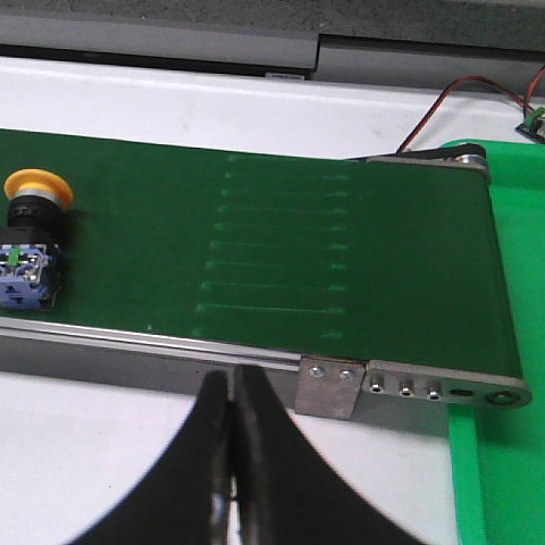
[INFO] range to the green tray at pixel (541, 342) from gripper tips: 31.3 cm.
